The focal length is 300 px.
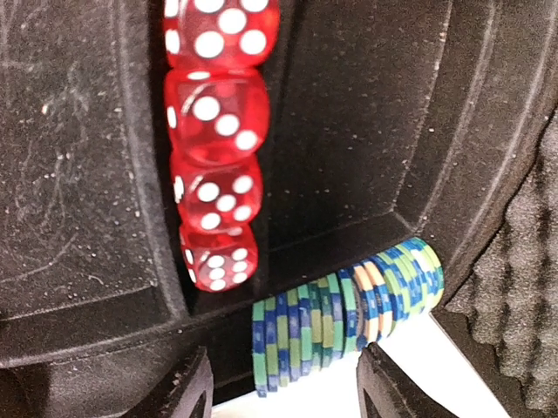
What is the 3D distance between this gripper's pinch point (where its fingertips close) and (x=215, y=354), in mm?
28

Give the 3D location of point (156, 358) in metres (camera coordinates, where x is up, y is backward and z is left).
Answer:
(-0.058, -0.098, 0.048)

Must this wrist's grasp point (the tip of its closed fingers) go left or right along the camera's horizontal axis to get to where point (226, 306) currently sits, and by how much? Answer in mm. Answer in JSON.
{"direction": "left", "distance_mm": 17}

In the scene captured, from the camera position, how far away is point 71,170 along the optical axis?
52 millimetres

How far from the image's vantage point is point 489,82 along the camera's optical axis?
0.075m

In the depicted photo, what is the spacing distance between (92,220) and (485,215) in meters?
0.127

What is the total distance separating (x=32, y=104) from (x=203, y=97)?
34 mm

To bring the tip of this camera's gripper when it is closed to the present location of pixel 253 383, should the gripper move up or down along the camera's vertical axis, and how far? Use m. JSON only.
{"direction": "down", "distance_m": 0.018}

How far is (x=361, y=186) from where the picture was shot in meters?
0.103

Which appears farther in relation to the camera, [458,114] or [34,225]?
[458,114]

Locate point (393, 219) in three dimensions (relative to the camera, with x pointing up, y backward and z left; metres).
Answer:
(-0.005, -0.120, -0.048)

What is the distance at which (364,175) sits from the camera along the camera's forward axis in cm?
10.0

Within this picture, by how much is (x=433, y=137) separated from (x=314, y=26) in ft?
0.208

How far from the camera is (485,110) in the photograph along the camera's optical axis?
0.262 feet

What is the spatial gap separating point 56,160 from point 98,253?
0.092 ft

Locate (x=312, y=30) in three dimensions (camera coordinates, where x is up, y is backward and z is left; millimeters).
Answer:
(41, -60, -7)

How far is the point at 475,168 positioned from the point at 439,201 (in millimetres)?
21

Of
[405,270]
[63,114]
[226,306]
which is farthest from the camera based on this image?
[405,270]

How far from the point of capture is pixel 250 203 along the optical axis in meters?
0.061

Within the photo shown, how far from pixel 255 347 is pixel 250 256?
30 millimetres

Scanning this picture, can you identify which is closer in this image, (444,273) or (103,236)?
(103,236)

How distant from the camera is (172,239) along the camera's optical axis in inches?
2.57

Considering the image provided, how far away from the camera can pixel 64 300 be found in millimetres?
67

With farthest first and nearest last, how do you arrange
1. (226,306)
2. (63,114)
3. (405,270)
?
(405,270)
(226,306)
(63,114)

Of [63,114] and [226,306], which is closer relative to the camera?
[63,114]

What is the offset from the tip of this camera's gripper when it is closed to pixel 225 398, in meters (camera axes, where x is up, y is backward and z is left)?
(-0.022, -0.004, 0.023)

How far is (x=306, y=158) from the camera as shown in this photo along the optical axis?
83 mm
